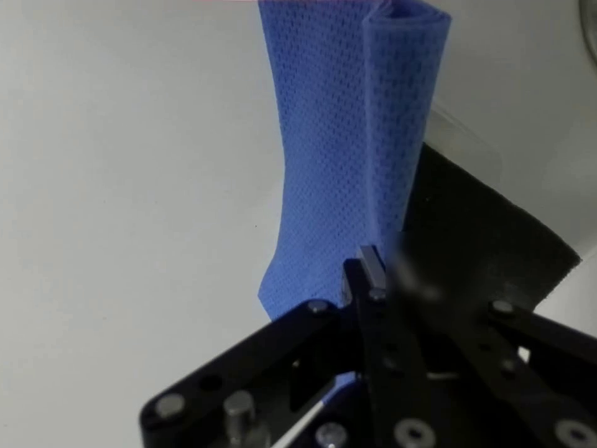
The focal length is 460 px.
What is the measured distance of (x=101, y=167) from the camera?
0.945 feet

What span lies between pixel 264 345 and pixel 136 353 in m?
0.283

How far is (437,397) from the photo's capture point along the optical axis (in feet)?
0.282

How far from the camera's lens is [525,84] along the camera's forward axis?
0.348m

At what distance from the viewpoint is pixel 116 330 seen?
0.339 m

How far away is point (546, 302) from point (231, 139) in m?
0.356

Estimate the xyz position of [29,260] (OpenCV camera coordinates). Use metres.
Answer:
(-0.176, 0.024, 0.300)

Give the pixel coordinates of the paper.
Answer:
(326, 155)

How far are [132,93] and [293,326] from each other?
21.8 centimetres

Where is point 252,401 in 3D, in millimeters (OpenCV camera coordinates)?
(-9, 36, 91)

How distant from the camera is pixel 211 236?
1.076 feet

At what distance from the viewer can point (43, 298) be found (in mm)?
313

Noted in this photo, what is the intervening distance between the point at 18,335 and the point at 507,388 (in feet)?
1.094

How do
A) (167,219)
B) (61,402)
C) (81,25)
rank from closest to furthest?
(81,25), (167,219), (61,402)

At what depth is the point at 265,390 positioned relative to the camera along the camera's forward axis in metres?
0.096

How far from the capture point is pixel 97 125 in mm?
278

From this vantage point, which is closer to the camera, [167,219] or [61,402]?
[167,219]

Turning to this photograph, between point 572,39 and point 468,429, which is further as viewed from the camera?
point 572,39
